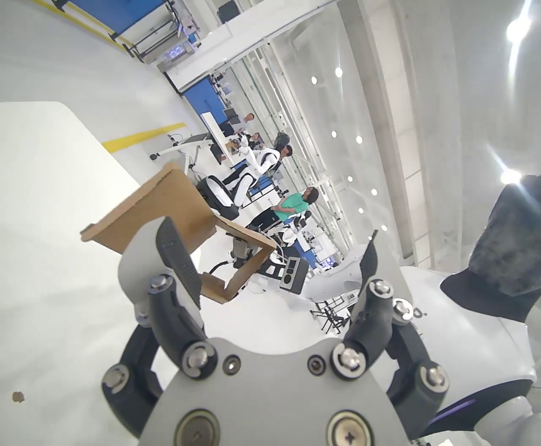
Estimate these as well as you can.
1. Compute the depth of the surface at (x=77, y=37) in camera coordinates. Use inches.
76.2 in
2. I'd like to know the distance between the surface at (x=470, y=374) and the surface at (x=84, y=201). Use inches.
30.2 in
3. need distance the surface at (x=114, y=290) to the surface at (x=77, y=37)
Use inches.
129.0 in
4. distance camera the surface at (x=84, y=201)
Use inches.
16.2 in
5. Between the surface at (x=121, y=61) and the surface at (x=162, y=321), which is further from where the shot was taken?
The surface at (x=121, y=61)
6. Under 4.9 in from the camera, the surface at (x=470, y=374)? Return a boolean.
False
7. Depth estimate for the surface at (x=114, y=290), please. Use inches.
14.6 in
8. I want to know how far the surface at (x=217, y=254) is from the camera. Use inches.
93.6 in
